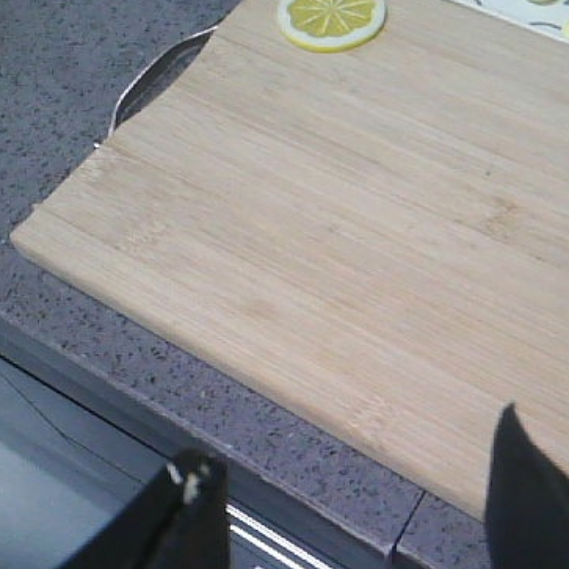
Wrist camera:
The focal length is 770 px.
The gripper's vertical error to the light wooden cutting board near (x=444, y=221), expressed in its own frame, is 0.02 m down.
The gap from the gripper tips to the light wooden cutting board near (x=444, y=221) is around 0.24 m.
